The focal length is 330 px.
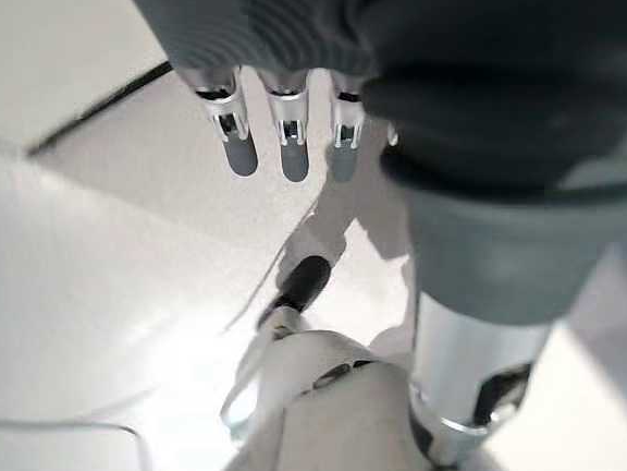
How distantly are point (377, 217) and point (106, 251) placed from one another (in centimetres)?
53.0

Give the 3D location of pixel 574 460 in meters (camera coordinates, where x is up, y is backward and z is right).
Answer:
(-0.474, -0.673, 0.550)

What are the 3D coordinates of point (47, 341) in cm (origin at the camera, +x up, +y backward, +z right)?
(-19.6, -60.5, -48.8)

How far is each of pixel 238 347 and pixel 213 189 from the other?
31.2cm

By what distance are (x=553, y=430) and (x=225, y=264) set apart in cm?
76.2

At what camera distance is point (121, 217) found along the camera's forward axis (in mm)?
648

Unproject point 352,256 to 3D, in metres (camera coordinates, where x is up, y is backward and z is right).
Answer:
(-0.044, -0.693, 0.080)

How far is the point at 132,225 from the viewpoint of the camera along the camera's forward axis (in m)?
0.648

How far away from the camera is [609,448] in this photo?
0.684 meters

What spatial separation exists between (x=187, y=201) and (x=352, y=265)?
351mm

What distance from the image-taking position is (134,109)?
66.9 centimetres

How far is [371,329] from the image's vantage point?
0.693 metres

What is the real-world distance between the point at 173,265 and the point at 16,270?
27.3 cm

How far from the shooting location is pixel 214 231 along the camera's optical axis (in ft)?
2.175

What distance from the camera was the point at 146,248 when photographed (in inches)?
25.40

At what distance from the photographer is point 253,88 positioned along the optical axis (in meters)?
0.714

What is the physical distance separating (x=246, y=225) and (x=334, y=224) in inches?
7.02

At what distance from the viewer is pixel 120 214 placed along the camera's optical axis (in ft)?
2.127
